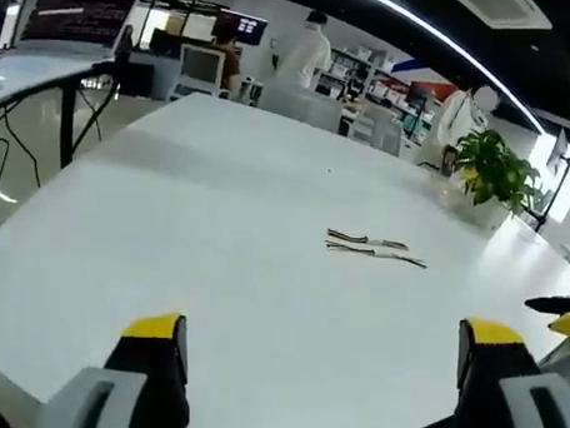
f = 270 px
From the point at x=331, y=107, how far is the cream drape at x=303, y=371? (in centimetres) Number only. no cream drape in this image
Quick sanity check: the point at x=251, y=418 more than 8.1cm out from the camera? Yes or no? yes
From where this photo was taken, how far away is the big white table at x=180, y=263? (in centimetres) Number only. 25
